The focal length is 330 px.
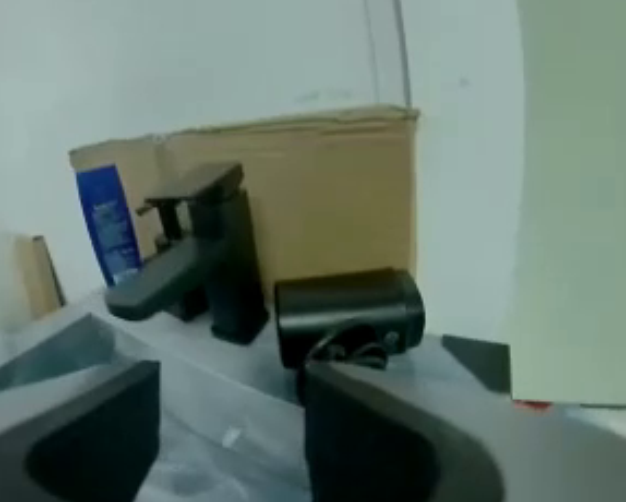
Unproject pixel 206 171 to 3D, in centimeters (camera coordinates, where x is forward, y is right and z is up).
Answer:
(26.3, -9.0, 6.7)

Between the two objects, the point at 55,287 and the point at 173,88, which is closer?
the point at 173,88

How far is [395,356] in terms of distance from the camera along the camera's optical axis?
0.979ft

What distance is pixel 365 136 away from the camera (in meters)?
0.277

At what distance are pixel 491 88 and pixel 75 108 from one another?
0.640 m

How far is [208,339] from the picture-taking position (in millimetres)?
325

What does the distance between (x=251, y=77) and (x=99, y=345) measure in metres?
0.398

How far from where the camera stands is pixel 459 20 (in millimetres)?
216

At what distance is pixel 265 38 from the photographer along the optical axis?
0.302 meters

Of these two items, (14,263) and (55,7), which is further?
(14,263)

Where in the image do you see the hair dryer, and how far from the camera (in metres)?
(354, 313), 0.256 metres

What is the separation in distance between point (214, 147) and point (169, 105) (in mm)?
117

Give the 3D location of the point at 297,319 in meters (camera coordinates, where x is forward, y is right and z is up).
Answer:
(0.254, -0.011, -0.053)

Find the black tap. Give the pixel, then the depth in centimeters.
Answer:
[212,238], 27.1 centimeters

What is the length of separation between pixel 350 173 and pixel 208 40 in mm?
235

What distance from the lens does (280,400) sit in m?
0.258

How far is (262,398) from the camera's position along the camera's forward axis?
26.6 cm

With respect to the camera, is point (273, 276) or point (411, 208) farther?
point (273, 276)

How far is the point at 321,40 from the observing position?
0.286 meters
